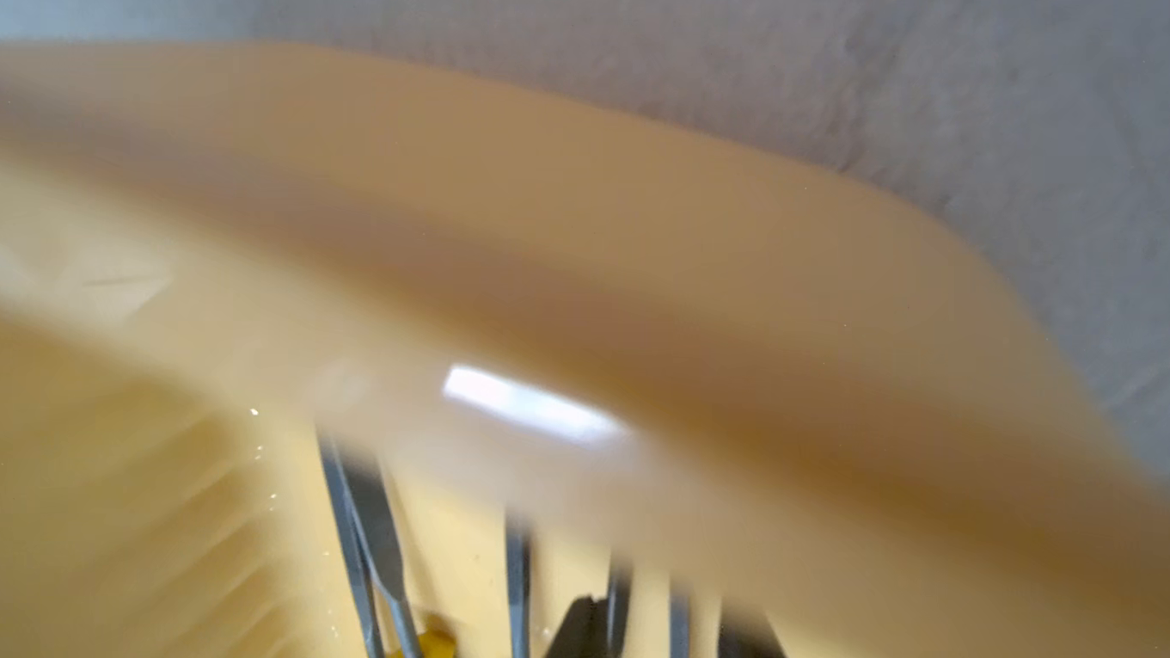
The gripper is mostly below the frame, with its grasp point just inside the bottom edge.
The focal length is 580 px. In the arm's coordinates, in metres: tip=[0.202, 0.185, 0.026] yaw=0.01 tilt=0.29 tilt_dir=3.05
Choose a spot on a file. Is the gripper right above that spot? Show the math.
File: at (680, 655)
Where the gripper would land: (693, 558)
Offset right in the image ≈ -0.001 m
Offset up in the image ≈ -0.023 m
Image right, in the arm's axes = (cos(yaw), sin(yaw)) = (cos(0.01), sin(0.01)) = (1.000, 0.010)
Image up, in the arm's axes = (-sin(yaw), cos(yaw)) = (-0.010, 1.000)
Move = offset right × image right + offset up × image up = -0.001 × (1.000, 0.010) + (-0.023) × (-0.010, 1.000) = (-0.001, -0.023) m
Target = tip + move = (0.202, 0.185) + (-0.001, -0.023) = (0.201, 0.162) m
Length of the move = √((-0.001)² + (-0.023)²) = 0.023 m
Lined up (within 0.02 m)? 0.023 ≥ 0.02, so no
